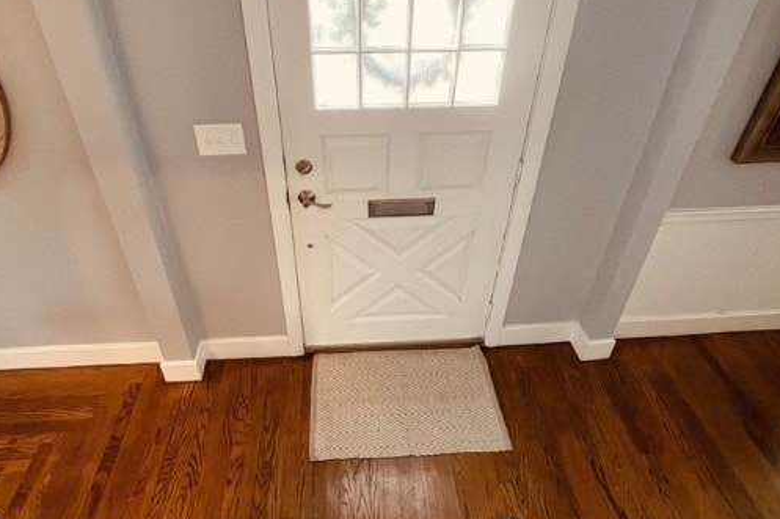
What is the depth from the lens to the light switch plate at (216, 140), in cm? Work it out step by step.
Edge pixels: (195, 141), (245, 139)
Physical size across the view ≈ 17.7 cm
Size in pixels = √((245 − 195)² + (141 − 139)²) = 50 px
Focal length ≈ 520 px
Distance from the camera = focal length × physical size / size in pixels = 520 × 17.7 / 50 = 184.1 cm
